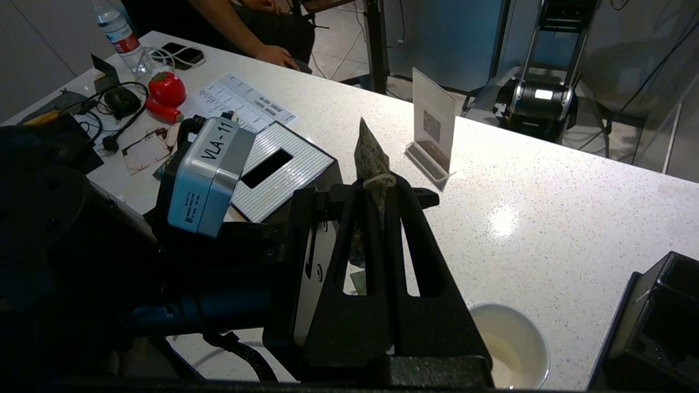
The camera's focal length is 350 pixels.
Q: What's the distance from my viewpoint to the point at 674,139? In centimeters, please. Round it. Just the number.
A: 101
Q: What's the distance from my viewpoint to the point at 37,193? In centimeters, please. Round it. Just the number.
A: 16
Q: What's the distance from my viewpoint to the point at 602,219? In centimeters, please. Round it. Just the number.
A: 50
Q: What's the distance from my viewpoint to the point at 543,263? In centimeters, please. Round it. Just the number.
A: 48
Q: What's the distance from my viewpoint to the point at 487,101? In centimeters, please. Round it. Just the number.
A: 155
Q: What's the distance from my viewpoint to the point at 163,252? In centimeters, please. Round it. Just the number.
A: 19
